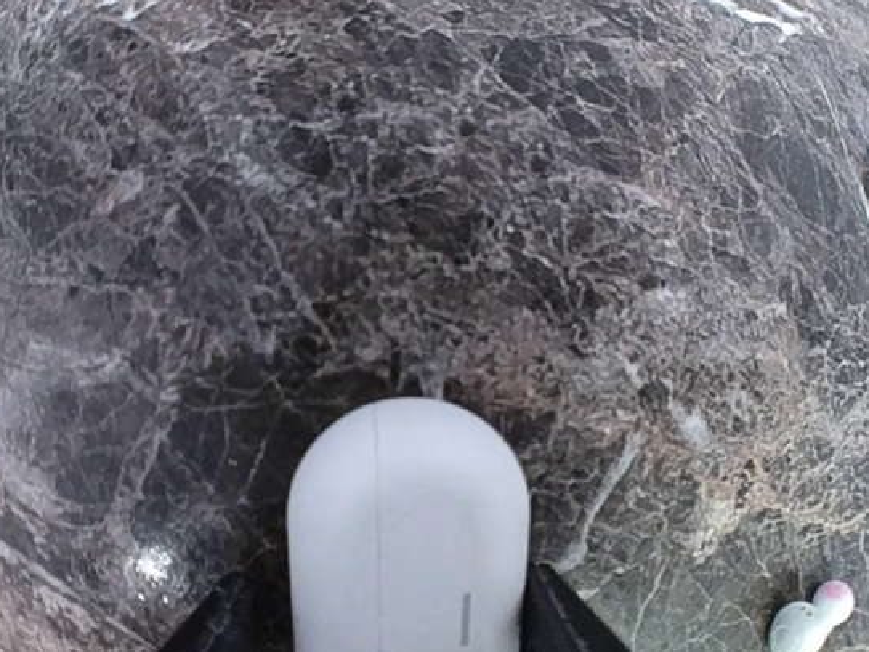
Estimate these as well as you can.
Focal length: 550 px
**Question:** Moving sideways at a steady speed, the white earbud @ (799, 631) would exit the picture quickest by heading which way, left or right?
**Answer:** Right

**Question:** Going by the picture, should the white earbud @ (799, 631) be shifted right or left to make it less off-centre?
**Answer:** Left

